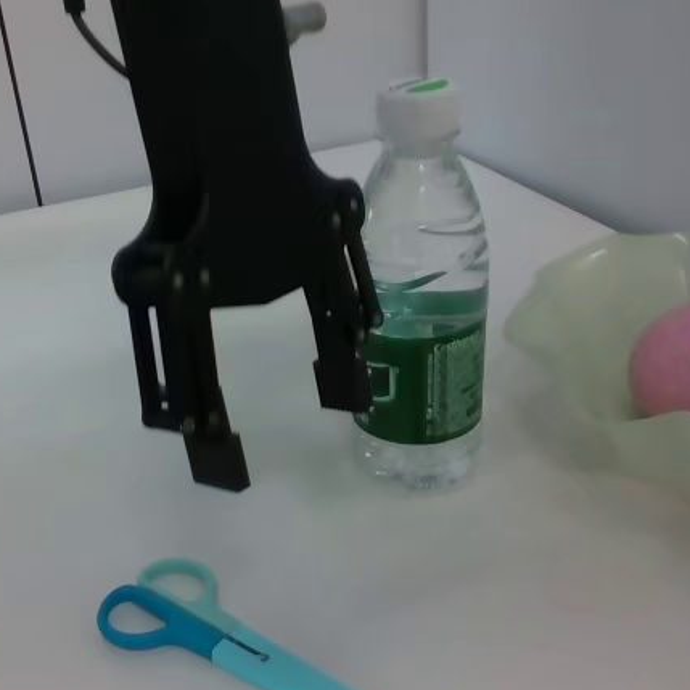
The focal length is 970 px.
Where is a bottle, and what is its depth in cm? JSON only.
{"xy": [418, 436], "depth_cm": 42.8}
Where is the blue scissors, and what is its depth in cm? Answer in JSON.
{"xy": [197, 626], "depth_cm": 37.5}
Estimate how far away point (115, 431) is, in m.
0.518
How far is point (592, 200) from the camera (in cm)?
71.4
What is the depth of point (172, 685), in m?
0.360
